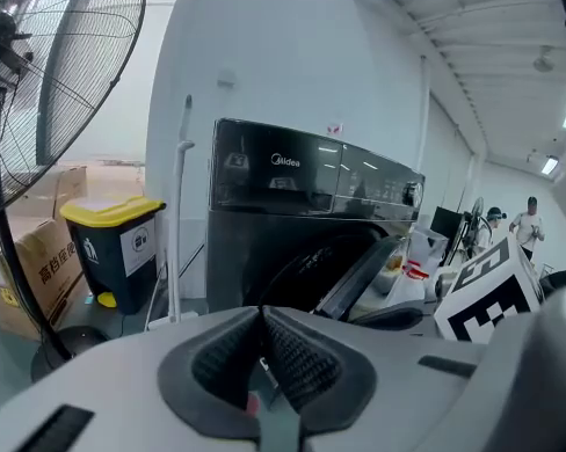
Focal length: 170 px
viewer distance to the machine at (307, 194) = 11.7 inches
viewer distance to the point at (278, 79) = 34.9 inches
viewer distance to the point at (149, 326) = 23.7 inches
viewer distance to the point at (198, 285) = 39.2 inches
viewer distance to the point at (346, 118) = 46.5 inches
